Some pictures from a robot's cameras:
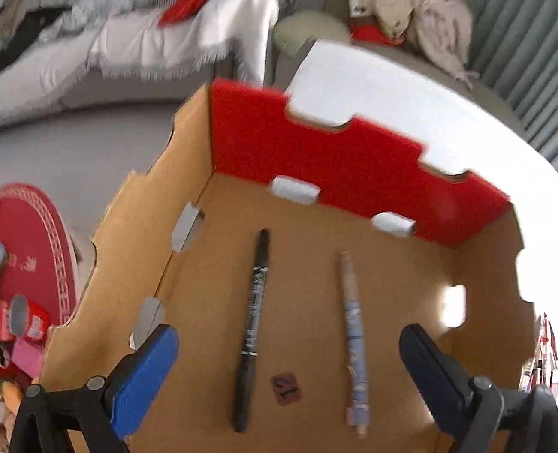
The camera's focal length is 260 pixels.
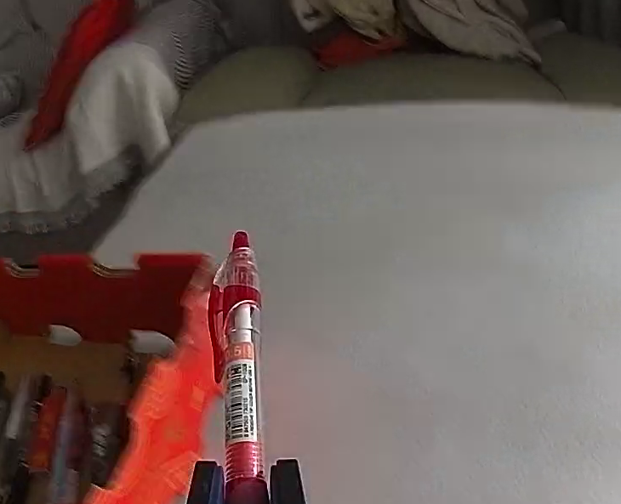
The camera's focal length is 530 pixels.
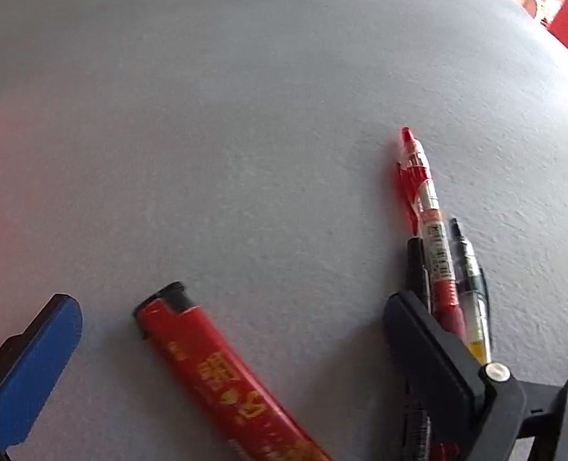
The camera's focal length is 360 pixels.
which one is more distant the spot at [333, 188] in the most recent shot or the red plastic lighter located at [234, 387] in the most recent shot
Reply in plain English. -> Given the spot at [333, 188] in the most recent shot and the red plastic lighter located at [234, 387] in the most recent shot, the farther one from the lens is the spot at [333, 188] in the most recent shot.
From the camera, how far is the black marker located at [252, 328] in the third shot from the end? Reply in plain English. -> Along the camera's viewing axis, the black marker located at [252, 328] in the third shot from the end is 162 mm out.
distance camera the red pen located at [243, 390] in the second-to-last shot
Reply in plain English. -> The camera sees the red pen located at [243, 390] in the second-to-last shot at a depth of 126 mm.
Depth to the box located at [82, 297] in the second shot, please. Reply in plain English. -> The box located at [82, 297] in the second shot appears at a camera distance of 357 mm.
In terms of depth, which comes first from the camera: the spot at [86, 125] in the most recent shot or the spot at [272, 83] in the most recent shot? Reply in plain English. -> When the spot at [86, 125] in the most recent shot and the spot at [272, 83] in the most recent shot are compared by distance to the camera, the closer is the spot at [86, 125] in the most recent shot.
